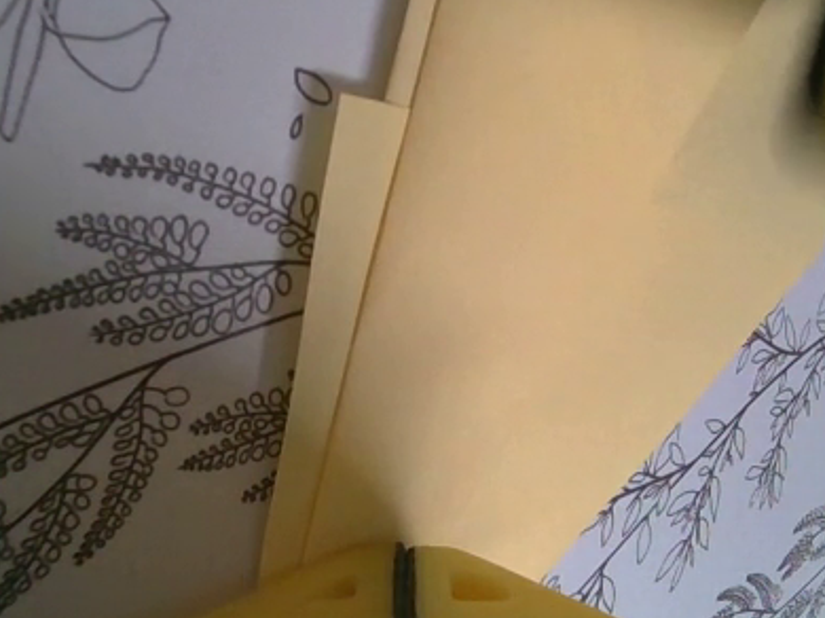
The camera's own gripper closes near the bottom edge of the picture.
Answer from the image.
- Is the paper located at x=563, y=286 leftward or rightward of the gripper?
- Right.
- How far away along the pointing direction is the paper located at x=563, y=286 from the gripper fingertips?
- 2.3cm.
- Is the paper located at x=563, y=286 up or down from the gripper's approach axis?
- Up.
